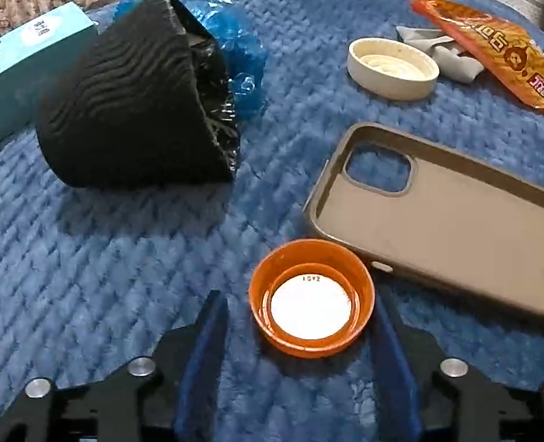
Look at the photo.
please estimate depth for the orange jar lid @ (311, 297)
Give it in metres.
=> around 0.117 m
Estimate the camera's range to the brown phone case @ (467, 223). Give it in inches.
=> around 5.7 in
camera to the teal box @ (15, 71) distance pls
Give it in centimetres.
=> around 16.7 cm
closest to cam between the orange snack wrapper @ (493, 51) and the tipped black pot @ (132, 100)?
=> the tipped black pot
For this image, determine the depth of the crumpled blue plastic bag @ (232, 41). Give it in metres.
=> around 0.164 m
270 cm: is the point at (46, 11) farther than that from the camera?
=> nope
